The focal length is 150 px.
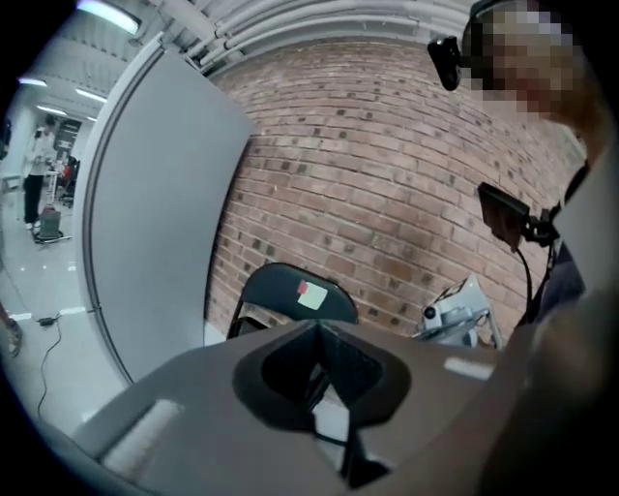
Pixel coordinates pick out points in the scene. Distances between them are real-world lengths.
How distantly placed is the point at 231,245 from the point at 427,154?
892 mm

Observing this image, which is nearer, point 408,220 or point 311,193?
point 408,220

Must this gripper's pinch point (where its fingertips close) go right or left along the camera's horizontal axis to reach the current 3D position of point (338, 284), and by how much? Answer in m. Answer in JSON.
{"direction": "right", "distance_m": 0.081}

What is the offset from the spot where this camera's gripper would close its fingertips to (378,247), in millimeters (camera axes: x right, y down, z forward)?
(206, -54, 336)

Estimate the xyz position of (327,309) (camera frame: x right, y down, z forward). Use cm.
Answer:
(4.9, 20.1, 45.2)

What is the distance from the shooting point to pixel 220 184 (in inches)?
20.75

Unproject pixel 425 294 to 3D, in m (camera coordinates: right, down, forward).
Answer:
(0.370, 0.152, 0.397)

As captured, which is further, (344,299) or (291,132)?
(291,132)

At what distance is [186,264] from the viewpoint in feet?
1.64

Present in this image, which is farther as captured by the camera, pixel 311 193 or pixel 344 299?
pixel 311 193

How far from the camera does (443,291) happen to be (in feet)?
1.23

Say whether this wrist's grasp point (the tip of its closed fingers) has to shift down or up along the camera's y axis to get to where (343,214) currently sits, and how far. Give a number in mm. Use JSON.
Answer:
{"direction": "up", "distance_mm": 165}

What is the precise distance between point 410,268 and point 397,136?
18.67 inches

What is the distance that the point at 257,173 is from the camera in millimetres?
594

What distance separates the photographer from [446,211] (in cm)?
37.1

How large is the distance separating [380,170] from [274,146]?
46.5 cm

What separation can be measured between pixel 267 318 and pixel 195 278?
0.38 m

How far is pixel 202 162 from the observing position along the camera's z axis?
0.42m

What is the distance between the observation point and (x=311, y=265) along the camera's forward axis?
519 millimetres

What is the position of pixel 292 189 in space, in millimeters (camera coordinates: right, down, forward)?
(-77, -226, 540)

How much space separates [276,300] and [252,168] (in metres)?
0.59

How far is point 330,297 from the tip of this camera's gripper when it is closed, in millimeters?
368

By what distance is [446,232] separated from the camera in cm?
37.3

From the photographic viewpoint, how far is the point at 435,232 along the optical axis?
1.265 feet

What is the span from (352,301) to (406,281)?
0.622ft
